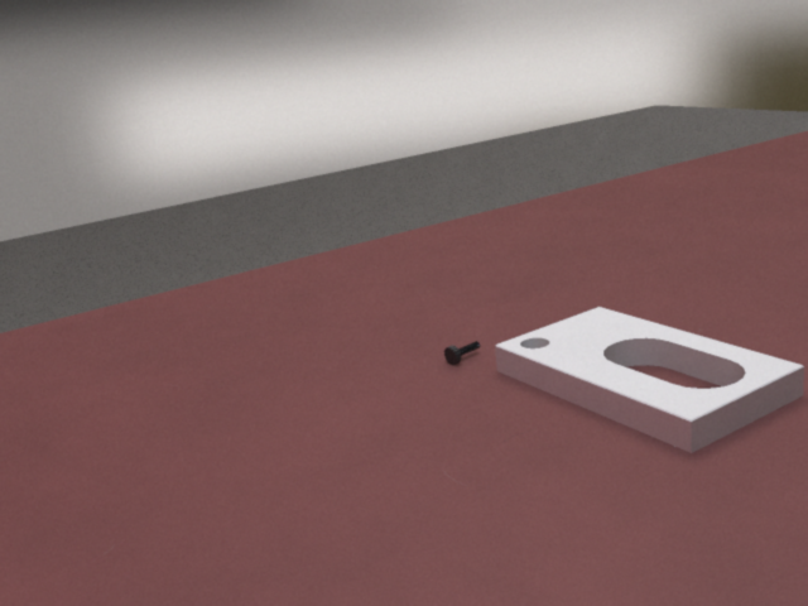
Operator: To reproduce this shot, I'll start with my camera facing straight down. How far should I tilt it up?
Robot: 72 deg
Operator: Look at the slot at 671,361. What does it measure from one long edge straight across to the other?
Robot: 3cm
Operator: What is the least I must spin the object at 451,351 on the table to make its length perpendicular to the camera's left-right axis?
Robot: 53 deg
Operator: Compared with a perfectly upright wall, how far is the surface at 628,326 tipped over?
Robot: 90 deg
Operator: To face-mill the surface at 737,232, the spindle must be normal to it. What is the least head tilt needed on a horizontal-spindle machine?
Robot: 90 deg
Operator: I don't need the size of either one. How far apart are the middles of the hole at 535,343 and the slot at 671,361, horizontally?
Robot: 7cm
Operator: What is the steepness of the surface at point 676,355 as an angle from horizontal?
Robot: 90 deg
